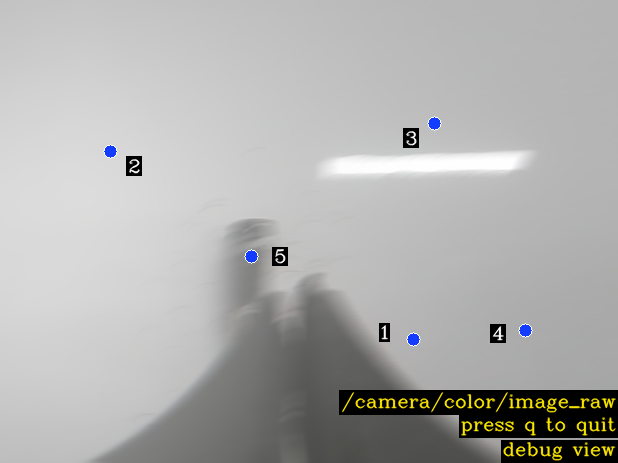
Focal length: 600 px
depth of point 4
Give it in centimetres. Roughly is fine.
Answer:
About 37cm.
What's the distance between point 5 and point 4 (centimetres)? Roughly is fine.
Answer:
About 17cm.
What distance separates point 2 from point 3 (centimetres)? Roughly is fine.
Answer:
About 20cm.
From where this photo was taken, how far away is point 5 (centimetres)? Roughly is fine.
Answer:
About 34cm.
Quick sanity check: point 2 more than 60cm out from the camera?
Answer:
Nope.
